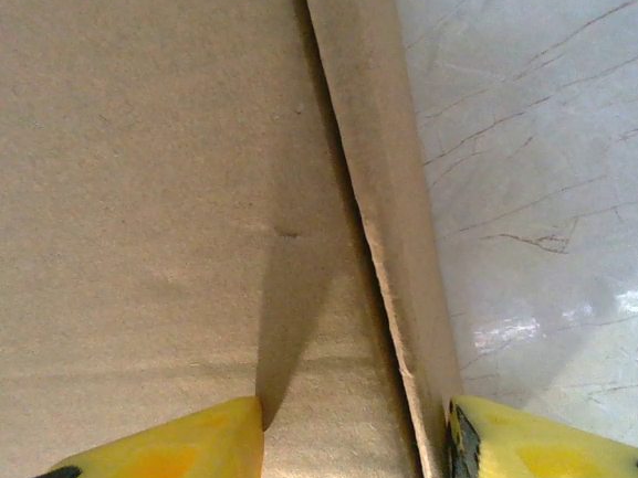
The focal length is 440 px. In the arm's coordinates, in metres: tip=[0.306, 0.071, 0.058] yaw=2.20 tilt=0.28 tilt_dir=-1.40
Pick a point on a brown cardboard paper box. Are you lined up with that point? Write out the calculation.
Brown cardboard paper box: at (217, 231)
Spot straight below the gripper: (369, 382)
Offset right in the picture ≈ -0.040 m
Offset up in the picture ≈ 0.034 m
Picture right, in the arm's axes = (cos(yaw), sin(yaw)) = (cos(2.20), sin(2.20)) = (-0.589, 0.808)
Picture up, in the arm's axes = (-sin(yaw), cos(yaw)) = (-0.808, -0.589)
Move = offset right · picture right + offset up · picture up = -0.040 · (-0.589, 0.808) + 0.034 · (-0.808, -0.589) = (-0.004, -0.052) m
Goal = tip + move = (0.306, 0.071) + (-0.004, -0.052) = (0.302, 0.019) m
Distance to move = √((-0.004)² + (-0.052)²) = 0.052 m
Lined up (within 0.02 m)? 0.052 ≥ 0.02, so no
